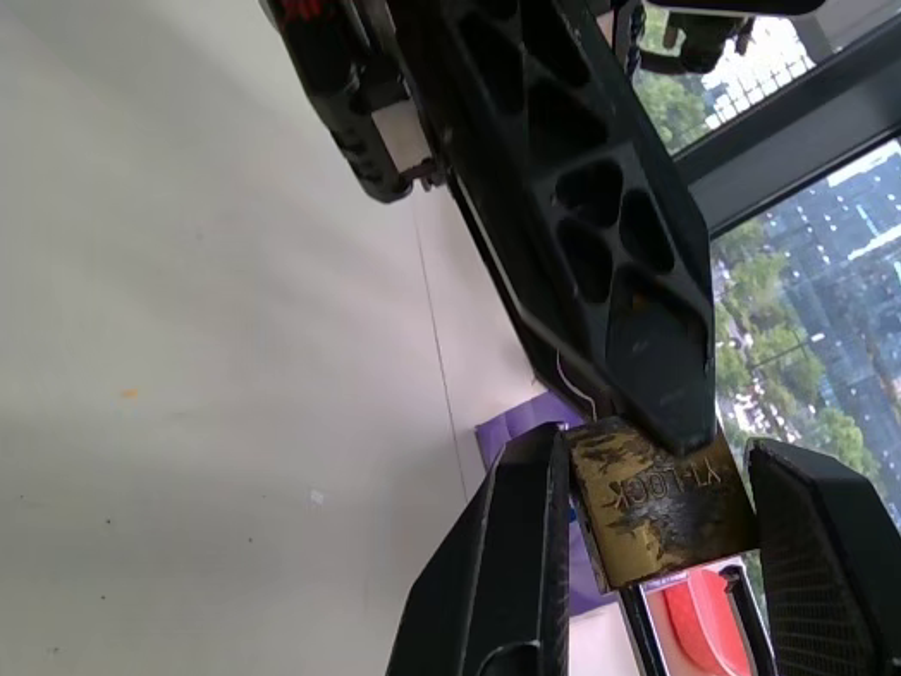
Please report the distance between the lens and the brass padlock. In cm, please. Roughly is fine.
About 10 cm.

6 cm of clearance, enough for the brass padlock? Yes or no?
Yes.

